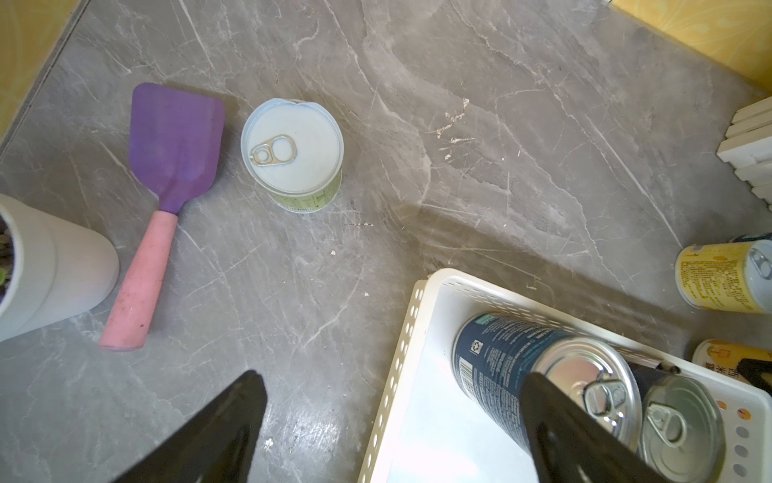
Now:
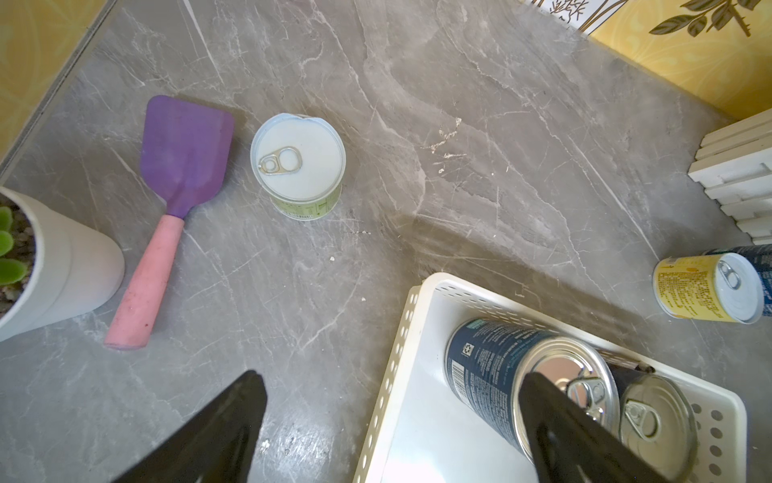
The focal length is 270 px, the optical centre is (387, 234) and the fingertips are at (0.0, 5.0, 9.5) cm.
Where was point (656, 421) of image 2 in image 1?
[681, 424]
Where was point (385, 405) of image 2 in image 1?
[390, 404]
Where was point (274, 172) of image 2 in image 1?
[267, 163]
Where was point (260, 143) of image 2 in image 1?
[251, 132]
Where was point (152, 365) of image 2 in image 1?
[152, 365]
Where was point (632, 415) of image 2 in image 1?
[655, 419]
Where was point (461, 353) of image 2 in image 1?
[469, 351]
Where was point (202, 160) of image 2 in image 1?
[194, 151]
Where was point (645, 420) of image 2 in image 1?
[670, 424]
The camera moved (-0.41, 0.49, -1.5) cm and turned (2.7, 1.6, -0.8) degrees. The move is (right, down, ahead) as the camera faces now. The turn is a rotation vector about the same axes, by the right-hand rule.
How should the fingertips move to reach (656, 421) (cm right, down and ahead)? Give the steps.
In image 1: (681, 424)
Lens distortion: small
Corrected for the turn = (681, 424) rotated by (-2.7, -1.6, 0.8) degrees = (672, 442)
Shift in y = 442 − 421 = 21 px
Pixels from centre = 442 − 234 = 208 px
Depth = (focal length × move down − pixels from centre × move ahead) / shift = (270 × 0.49 − 208 × (-1.5)) / 21 = (132.3 − (-312)) / 21 = 444.3 / 21 = 21.2 cm
Right of the camera ≈ 21.2 cm
Down from the camera ≈ 13.9 cm
Offset = (right, down, depth) − fingertips = (21.2, 13.9, 21.2) − (0.0, 5.0, 9.5) = (21.2, 8.9, 11.7) cm
Is that point where the fingertips would close? no
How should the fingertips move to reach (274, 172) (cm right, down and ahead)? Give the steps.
In image 1: (267, 163)
Lens distortion: small
Corrected for the turn = (267, 163) rotated by (-2.7, -1.6, 0.8) degrees = (260, 174)
Shift in x = 260 − 274 = -14 px
Pixels from centre = 260 − 387 = -127 px
Depth = (focal length × move right − pixels from centre × move ahead) / shift = (270 × (-0.41) − (-127) × (-1.5)) / (-14) = (-110.7 − 190.5) / (-14) = -301.2 / (-14) = 21.5 cm
Right of the camera ≈ -9.1 cm
Down from the camera ≈ -4.6 cm
Offset = (right, down, depth) − fingertips = (-9.1, -4.6, 21.5) − (0.0, 5.0, 9.5) = (-9.1, -9.6, 12.0) cm
Is that point where the fingertips would close? no
